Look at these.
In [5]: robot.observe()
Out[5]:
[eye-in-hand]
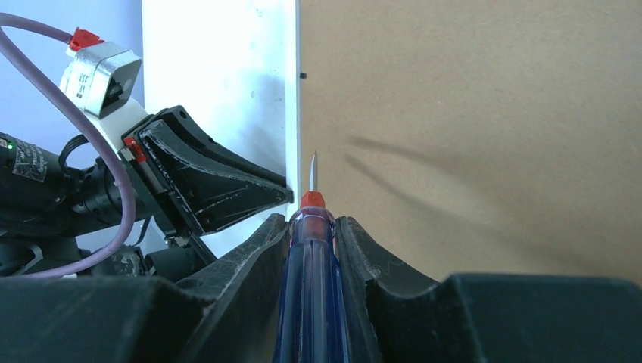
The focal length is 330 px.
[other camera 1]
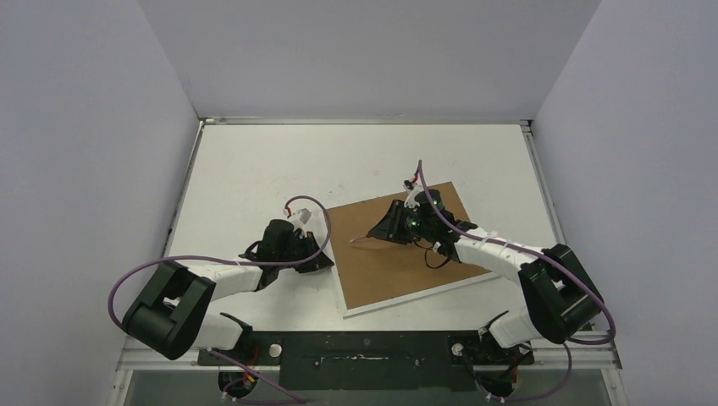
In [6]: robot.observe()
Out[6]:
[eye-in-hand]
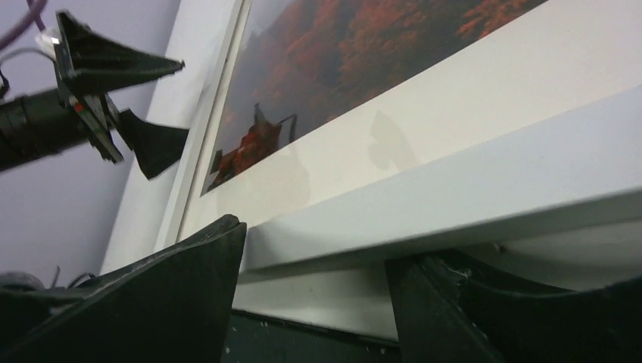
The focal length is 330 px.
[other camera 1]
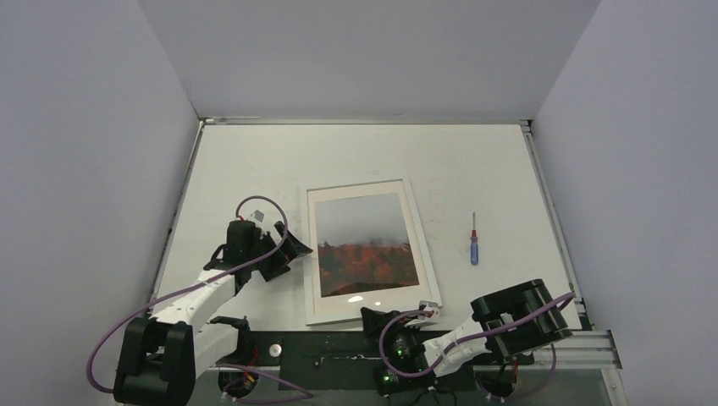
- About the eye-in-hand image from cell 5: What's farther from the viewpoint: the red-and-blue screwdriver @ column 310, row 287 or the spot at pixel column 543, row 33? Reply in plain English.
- Of the red-and-blue screwdriver @ column 310, row 287 and the spot at pixel column 543, row 33, the one sitting further away is the spot at pixel column 543, row 33.
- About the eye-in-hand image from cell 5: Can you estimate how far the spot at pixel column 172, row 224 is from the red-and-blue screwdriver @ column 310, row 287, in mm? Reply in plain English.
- The red-and-blue screwdriver @ column 310, row 287 and the spot at pixel column 172, row 224 are 200 millimeters apart.
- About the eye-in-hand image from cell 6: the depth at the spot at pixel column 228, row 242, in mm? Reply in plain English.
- The distance from the camera to the spot at pixel column 228, row 242 is 120 millimeters.
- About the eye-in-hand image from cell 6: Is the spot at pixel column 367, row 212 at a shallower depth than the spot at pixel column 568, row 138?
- no
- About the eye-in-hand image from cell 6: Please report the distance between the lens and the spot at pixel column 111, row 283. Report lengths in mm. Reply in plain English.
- The camera is separated from the spot at pixel column 111, row 283 by 71 millimeters.
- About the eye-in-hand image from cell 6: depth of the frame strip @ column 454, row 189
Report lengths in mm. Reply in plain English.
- The depth of the frame strip @ column 454, row 189 is 86 millimeters.
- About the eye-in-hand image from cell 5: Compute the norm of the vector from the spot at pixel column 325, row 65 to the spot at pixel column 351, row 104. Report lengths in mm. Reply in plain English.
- As the crow flies, the spot at pixel column 325, row 65 to the spot at pixel column 351, row 104 is 40 millimeters.
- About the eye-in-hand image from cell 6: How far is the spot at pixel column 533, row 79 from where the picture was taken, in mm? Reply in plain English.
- The camera is separated from the spot at pixel column 533, row 79 by 121 millimeters.
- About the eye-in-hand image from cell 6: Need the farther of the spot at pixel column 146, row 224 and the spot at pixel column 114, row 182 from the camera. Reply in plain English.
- Between the spot at pixel column 146, row 224 and the spot at pixel column 114, row 182, the one lying at greater depth is the spot at pixel column 114, row 182.
